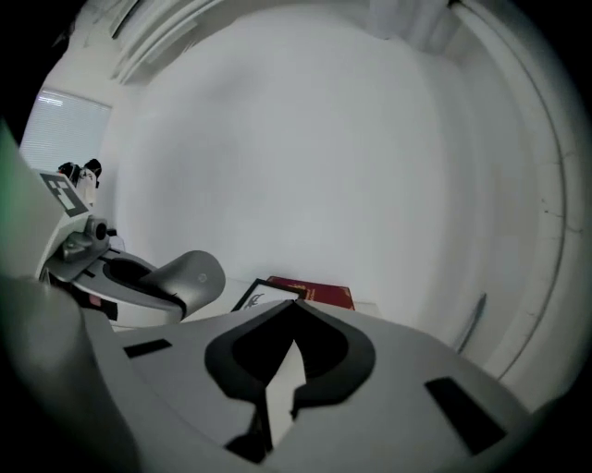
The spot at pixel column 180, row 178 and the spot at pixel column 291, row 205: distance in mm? ~590 mm
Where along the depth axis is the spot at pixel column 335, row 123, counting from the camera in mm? Close to 372 mm.
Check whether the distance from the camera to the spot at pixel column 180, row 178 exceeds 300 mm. yes
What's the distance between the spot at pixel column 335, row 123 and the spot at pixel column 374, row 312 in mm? I'd say 603 mm.
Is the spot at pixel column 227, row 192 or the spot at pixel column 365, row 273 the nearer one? Pretty sure it's the spot at pixel column 365, row 273.
